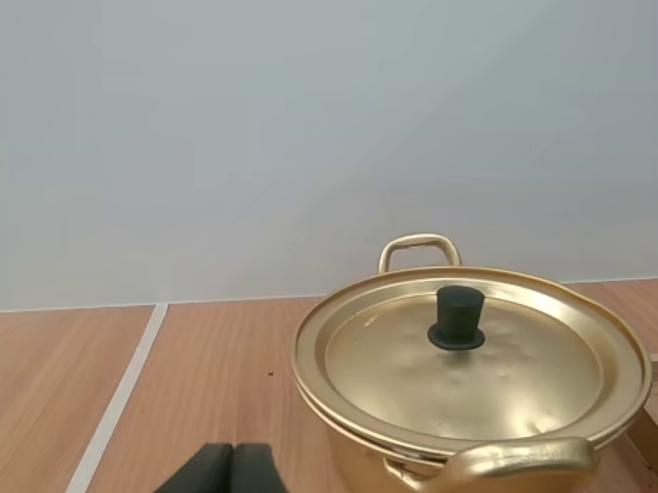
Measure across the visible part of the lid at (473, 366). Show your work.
Real size ≈ 16.9 cm
Edge pixels: (318, 303), (624, 428)
Size in pixels = sqrt((624 - 318)^2 + (428 - 303)^2) = 331 px
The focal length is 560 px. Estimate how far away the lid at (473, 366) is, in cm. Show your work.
Distance = focal length * real size / size in pixels = 560 * 16.9 / 331 = 28.6 cm
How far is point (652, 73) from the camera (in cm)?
39.8
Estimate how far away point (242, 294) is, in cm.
50.3
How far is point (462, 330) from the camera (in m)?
0.269
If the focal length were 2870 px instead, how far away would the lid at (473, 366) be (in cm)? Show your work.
Distance = focal length * real size / size in pixels = 2870 * 16.9 / 331 = 146.5 cm
